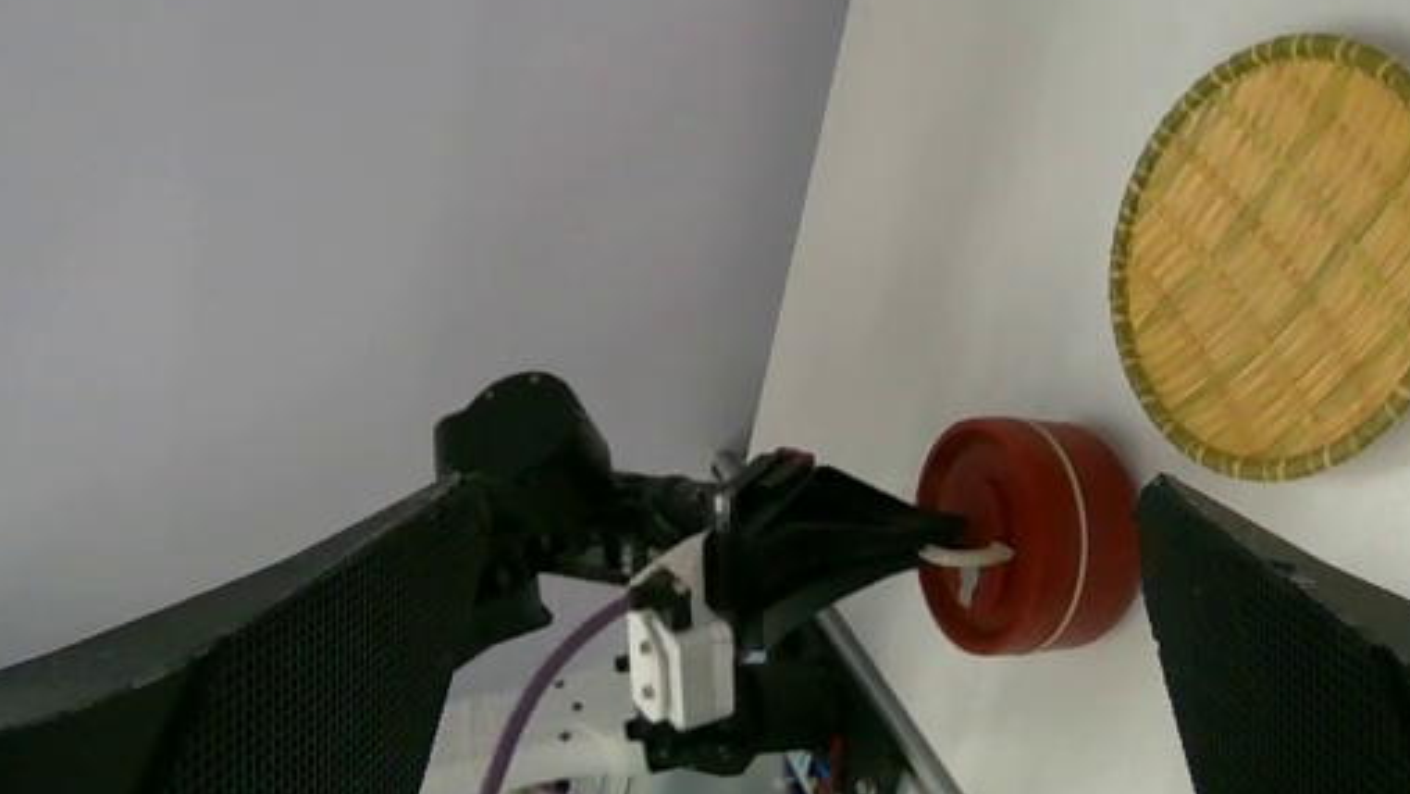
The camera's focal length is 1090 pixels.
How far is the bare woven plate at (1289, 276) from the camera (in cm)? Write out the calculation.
Actual span ≈ 17.5 cm
Opposite edges: (1247, 478), (1336, 37)
Span in the image = √((1336 - 1247)² + (478 - 37)²) = 450 px
Distance from the camera = focal length · actual span / span in the image = 1090 · 17.5 / 450 = 42.4 cm
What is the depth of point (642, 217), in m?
0.911
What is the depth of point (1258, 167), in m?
0.454
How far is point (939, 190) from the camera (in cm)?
70.2
